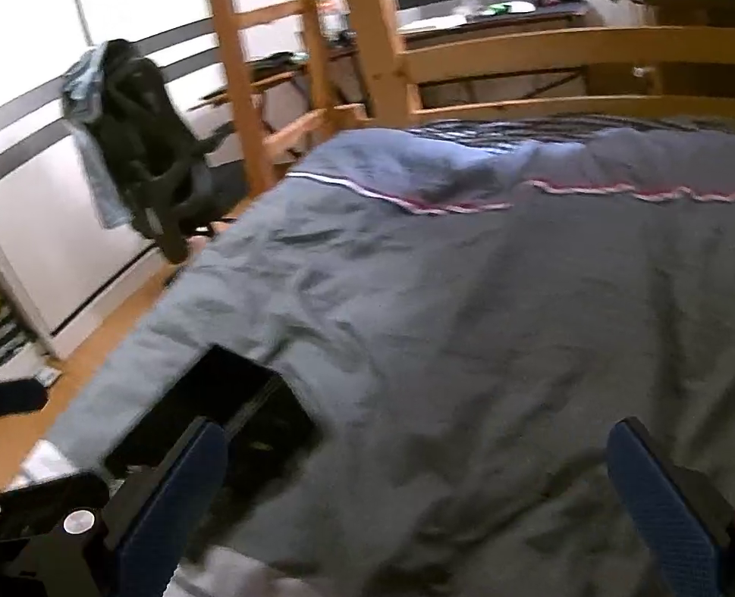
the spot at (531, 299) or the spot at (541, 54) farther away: the spot at (541, 54)
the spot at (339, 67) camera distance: 209.0 centimetres
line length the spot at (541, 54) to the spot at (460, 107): 21.9 centimetres
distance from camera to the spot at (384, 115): 102.1 centimetres
